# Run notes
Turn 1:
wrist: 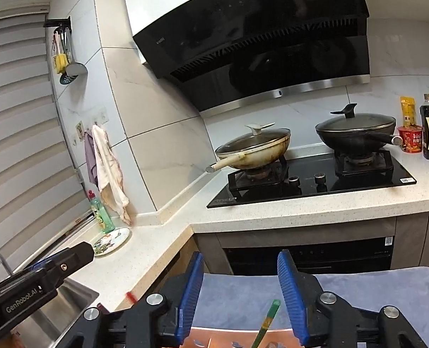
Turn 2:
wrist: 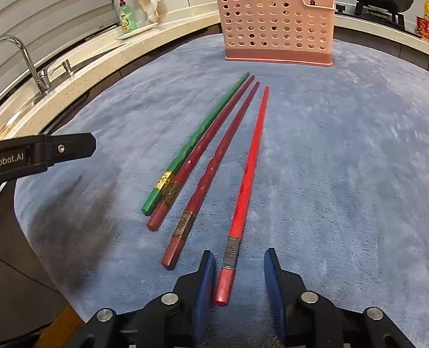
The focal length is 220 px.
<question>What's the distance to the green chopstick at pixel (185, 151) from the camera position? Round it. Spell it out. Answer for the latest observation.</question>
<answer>seven inches</answer>
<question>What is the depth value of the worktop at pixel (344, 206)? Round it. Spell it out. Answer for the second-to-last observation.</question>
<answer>twenty-one inches</answer>
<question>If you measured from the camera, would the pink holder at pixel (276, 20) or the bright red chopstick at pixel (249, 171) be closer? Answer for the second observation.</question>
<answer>the bright red chopstick</answer>
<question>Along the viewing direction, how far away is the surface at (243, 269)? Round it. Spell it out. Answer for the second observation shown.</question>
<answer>five inches</answer>
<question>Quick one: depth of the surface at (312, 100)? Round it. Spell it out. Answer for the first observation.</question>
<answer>thirty-eight inches</answer>
